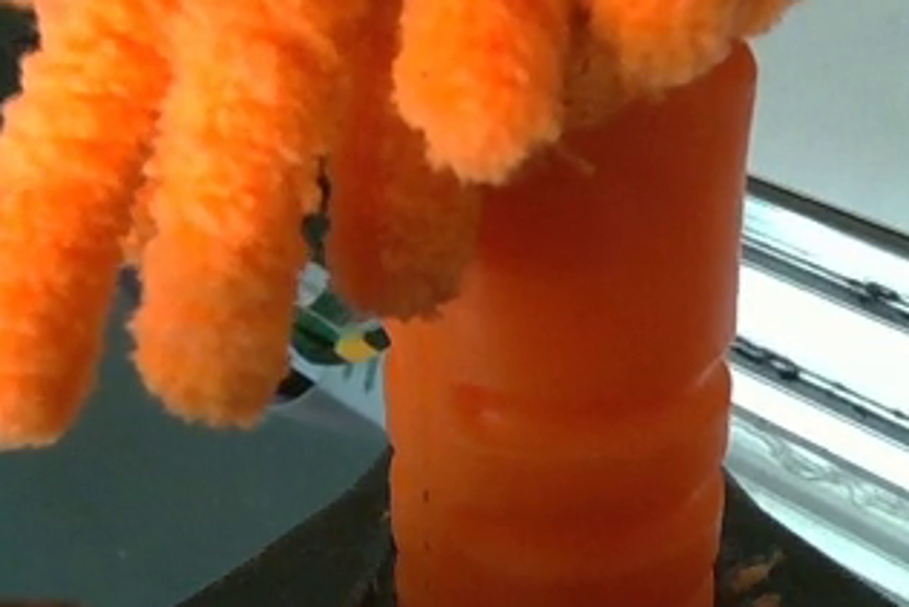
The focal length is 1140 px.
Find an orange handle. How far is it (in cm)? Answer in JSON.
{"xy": [559, 407], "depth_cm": 7.5}
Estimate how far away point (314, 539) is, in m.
0.098
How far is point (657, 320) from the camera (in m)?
0.074
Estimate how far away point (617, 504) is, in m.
0.078
